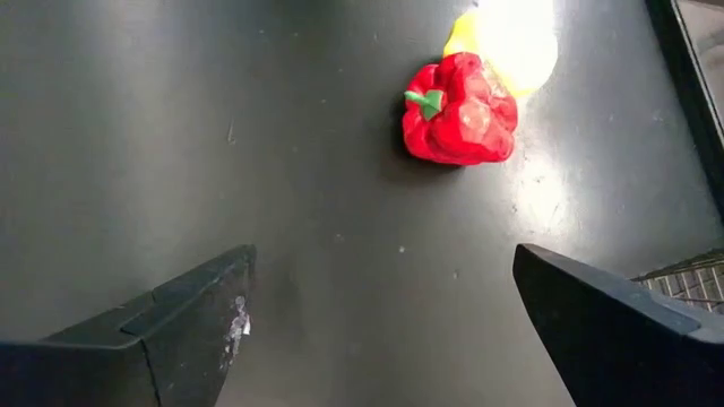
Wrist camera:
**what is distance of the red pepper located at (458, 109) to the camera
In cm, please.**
21.7

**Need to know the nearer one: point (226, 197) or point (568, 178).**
point (226, 197)

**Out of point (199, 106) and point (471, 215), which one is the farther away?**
point (471, 215)

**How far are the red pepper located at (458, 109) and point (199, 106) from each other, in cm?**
15.1

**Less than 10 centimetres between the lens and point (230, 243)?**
No.

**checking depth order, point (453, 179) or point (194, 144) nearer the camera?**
point (194, 144)

